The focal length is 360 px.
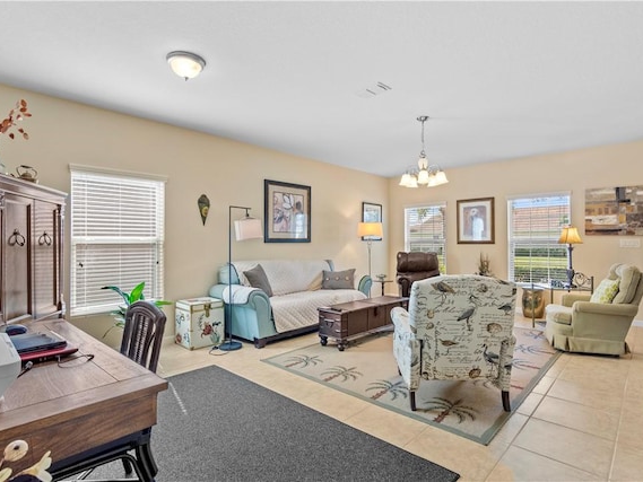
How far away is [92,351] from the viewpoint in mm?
1503

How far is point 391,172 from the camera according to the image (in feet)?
23.4

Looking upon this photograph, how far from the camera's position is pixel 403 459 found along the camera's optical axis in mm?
2023

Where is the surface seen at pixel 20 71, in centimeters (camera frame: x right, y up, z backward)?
(-243, 137, -298)

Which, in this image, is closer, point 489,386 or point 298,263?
point 489,386

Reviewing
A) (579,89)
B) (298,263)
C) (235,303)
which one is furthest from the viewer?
(298,263)

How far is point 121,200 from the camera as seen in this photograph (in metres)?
4.00

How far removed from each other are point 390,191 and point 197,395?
5882mm

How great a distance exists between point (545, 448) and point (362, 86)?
2.99 meters

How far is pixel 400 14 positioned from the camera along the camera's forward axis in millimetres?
2188

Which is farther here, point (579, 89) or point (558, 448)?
point (579, 89)

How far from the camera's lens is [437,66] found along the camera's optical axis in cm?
284

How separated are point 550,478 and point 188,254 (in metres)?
4.04

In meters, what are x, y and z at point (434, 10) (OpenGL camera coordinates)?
(0.68, 1.38, -2.15)

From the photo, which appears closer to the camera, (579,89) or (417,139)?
(579,89)

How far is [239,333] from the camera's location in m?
4.45

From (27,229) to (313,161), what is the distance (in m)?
4.29

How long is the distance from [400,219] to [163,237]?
15.8 ft

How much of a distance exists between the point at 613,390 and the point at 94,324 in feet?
15.7

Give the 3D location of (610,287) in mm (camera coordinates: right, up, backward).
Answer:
(3110, -497, -3817)

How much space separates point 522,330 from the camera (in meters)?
4.83

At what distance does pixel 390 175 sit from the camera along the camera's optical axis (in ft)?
24.6

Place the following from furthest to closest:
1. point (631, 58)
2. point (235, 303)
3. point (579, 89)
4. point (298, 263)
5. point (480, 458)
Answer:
point (298, 263), point (235, 303), point (579, 89), point (631, 58), point (480, 458)
